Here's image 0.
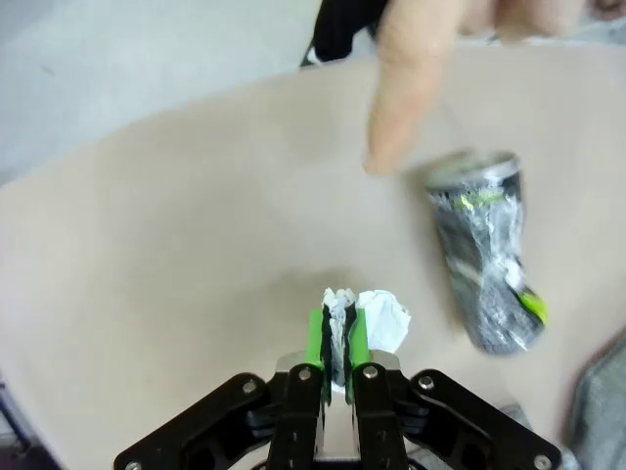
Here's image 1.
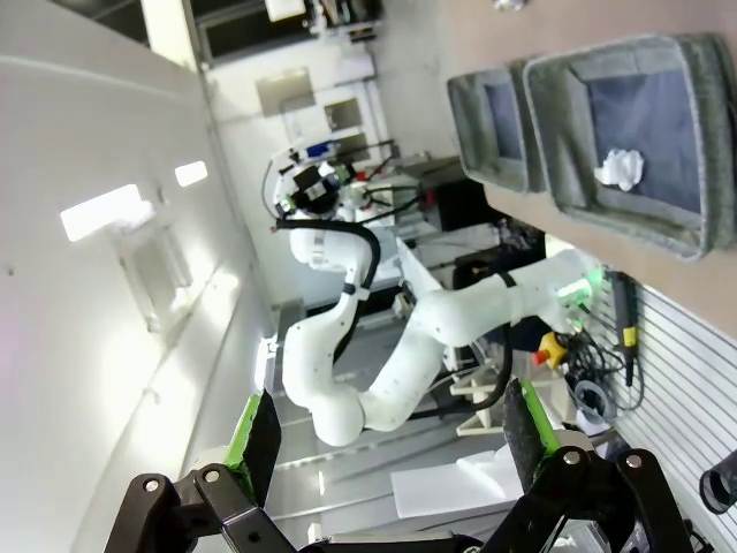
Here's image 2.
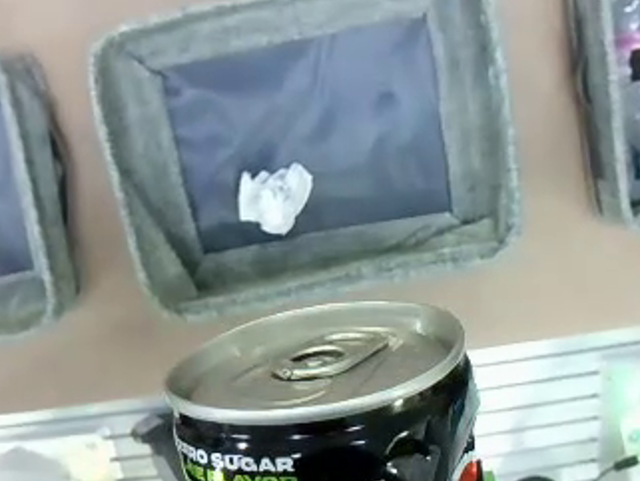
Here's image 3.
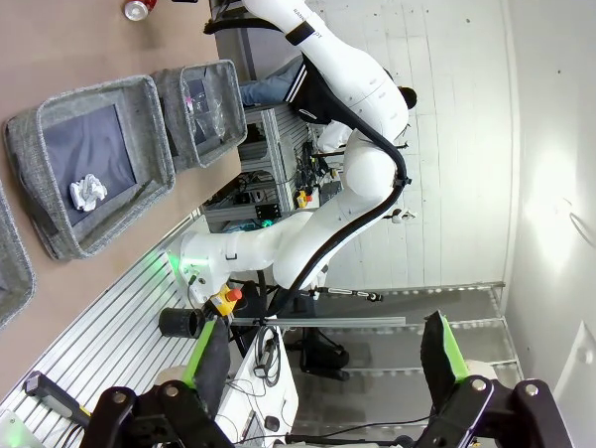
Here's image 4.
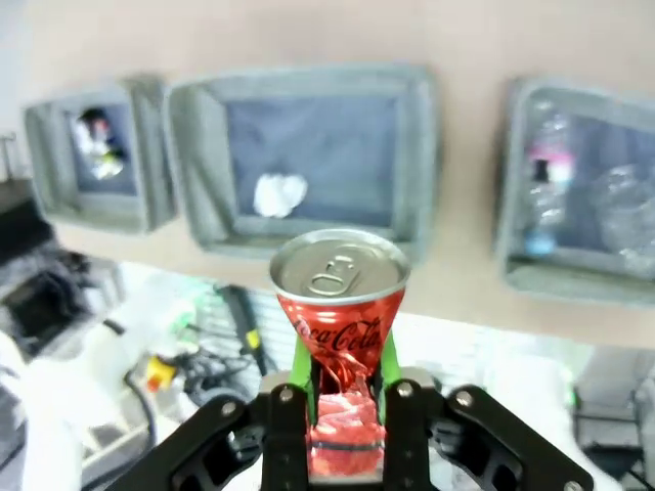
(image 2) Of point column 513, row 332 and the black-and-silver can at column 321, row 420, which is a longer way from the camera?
Point column 513, row 332.
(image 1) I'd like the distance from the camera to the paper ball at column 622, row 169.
Approximately 442 millimetres.
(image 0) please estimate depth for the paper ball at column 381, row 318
Approximately 153 millimetres.
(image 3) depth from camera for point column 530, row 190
Approximately 2875 millimetres.
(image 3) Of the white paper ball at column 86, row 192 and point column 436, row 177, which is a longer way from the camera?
Point column 436, row 177.
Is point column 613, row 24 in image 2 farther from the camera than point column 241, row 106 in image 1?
No.
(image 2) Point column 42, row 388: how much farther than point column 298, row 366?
Approximately 518 millimetres.
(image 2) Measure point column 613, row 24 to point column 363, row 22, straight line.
Approximately 191 millimetres.
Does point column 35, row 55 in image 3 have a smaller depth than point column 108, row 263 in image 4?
Yes.
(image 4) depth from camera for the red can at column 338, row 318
Approximately 112 millimetres.
